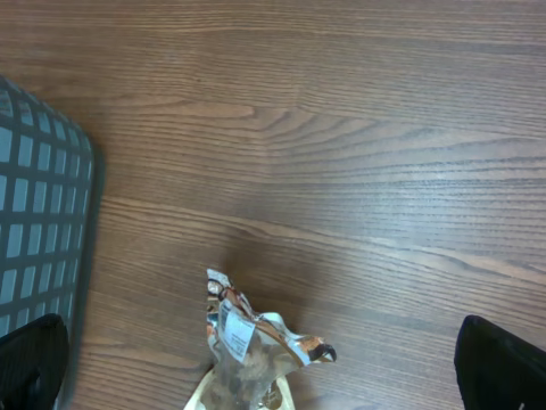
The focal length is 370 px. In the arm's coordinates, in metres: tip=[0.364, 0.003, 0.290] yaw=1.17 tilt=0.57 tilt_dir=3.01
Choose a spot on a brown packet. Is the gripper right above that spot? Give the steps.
Brown packet: pixel (283, 352)
Going straight down, the gripper lands at: (301, 264)
Error right in the picture ≈ -0.010 m
Error up in the picture ≈ -0.066 m
Picture right, in the arm's axes = (cos(yaw), sin(yaw)) = (cos(1.17), sin(1.17)) = (0.390, 0.921)
Picture up, in the arm's axes = (-sin(yaw), cos(yaw)) = (-0.921, 0.390)
Move = error right · picture right + error up · picture up = -0.010 · (0.390, 0.921) + (-0.066) · (-0.921, 0.390) = (0.057, -0.035) m
Goal = tip + move = (0.364, 0.003) + (0.057, -0.035) = (0.421, -0.032) m
Length of the move = √(0.057² + (-0.035)²) = 0.067 m
Lined up (within 0.02 m)? 0.067 ≥ 0.02, so no
